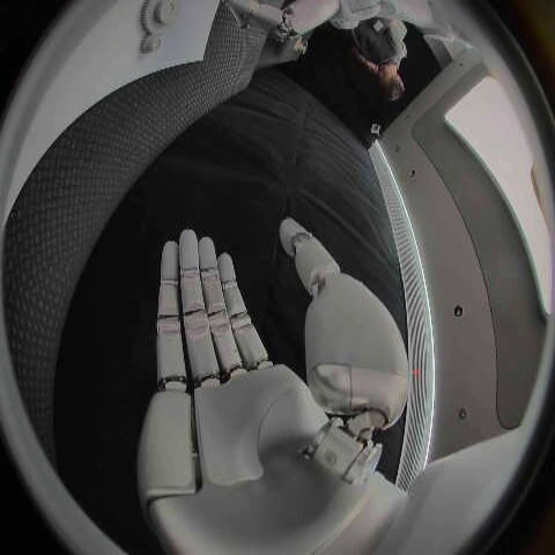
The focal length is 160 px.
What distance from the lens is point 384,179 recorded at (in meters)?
2.065

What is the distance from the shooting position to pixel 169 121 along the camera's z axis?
192 mm
